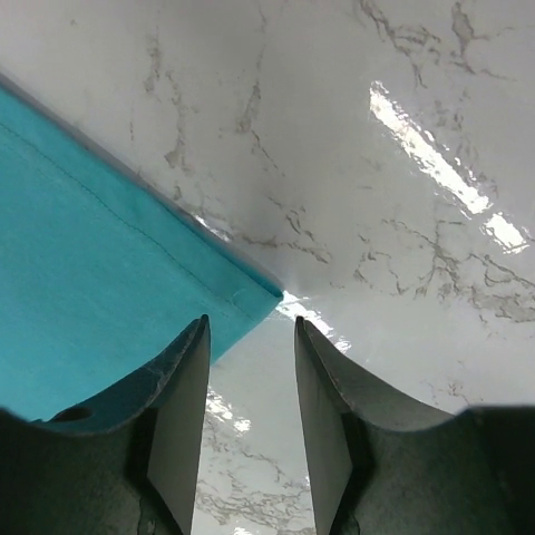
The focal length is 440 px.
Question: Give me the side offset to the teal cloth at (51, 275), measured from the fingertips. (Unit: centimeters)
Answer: I'd say 8 centimeters left.

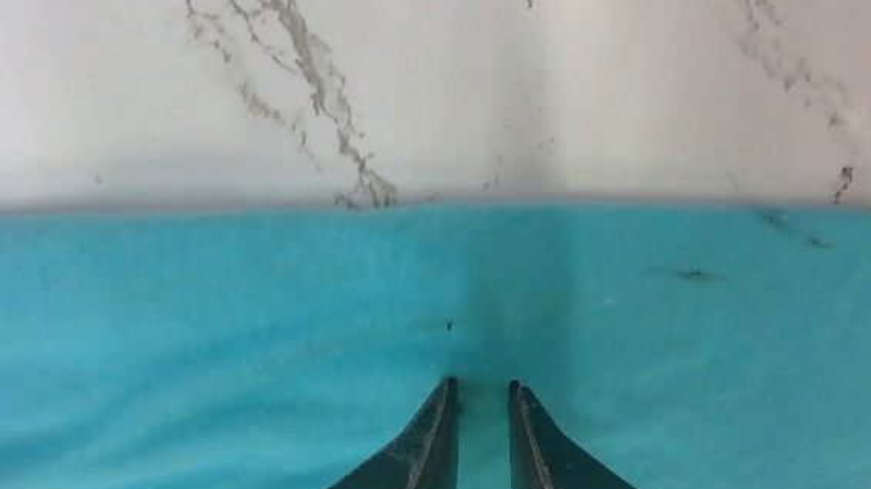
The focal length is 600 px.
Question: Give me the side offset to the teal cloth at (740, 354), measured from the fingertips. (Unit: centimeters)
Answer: I'd say 6 centimeters right.

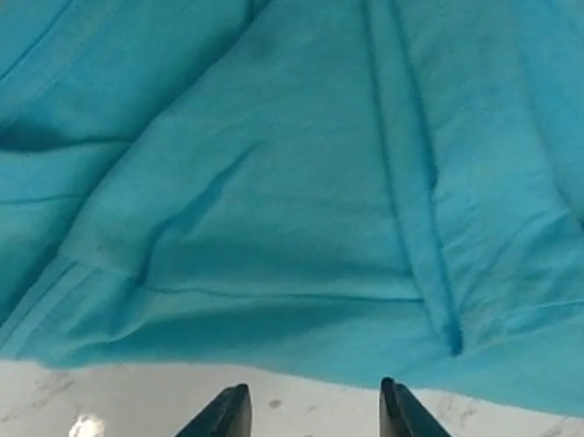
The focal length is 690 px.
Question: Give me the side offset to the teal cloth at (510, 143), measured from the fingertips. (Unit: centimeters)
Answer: I'd say 6 centimeters right.

